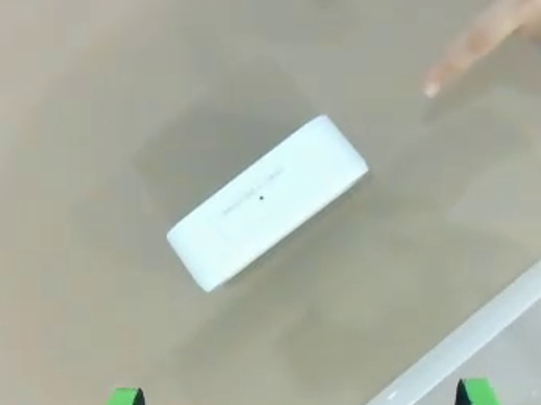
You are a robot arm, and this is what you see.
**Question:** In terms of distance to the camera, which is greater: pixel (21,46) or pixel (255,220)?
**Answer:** The more distant is pixel (21,46).

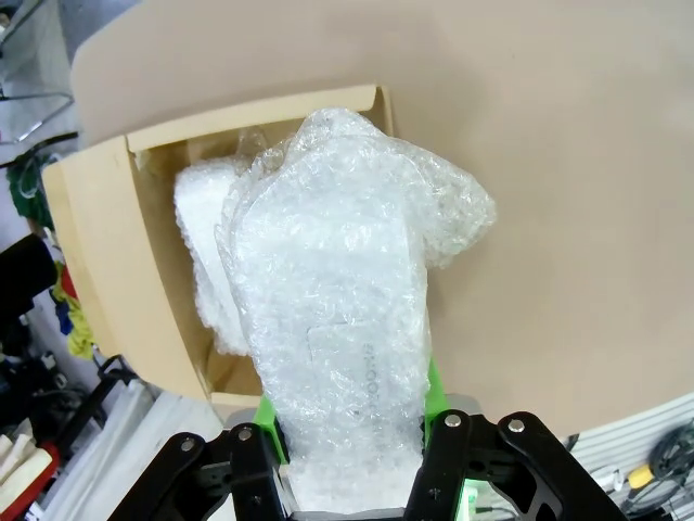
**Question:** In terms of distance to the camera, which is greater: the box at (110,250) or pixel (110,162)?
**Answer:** The more distant is the box at (110,250).

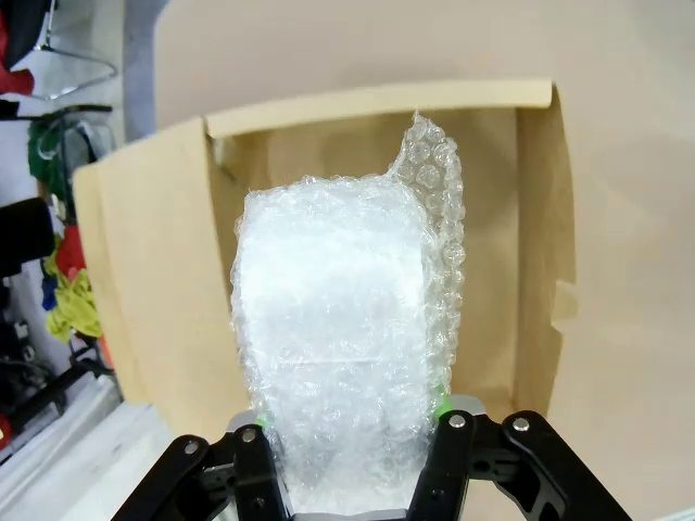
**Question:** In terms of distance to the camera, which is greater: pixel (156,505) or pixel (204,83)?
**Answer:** The more distant is pixel (204,83).

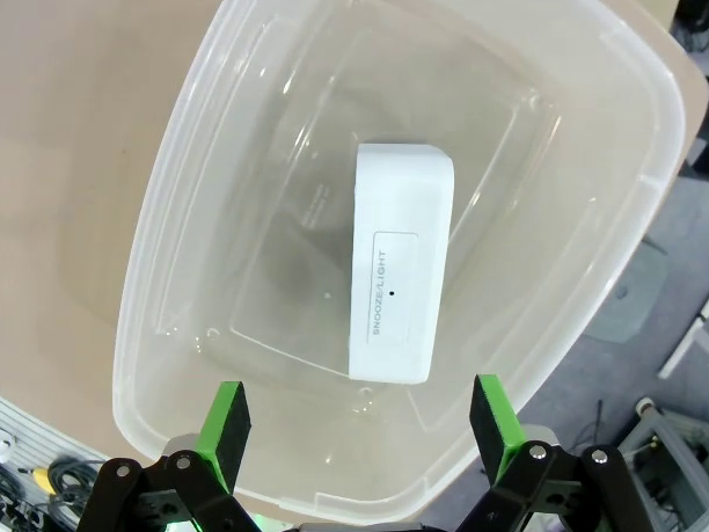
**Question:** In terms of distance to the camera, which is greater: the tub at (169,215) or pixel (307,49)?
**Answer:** The more distant is pixel (307,49).

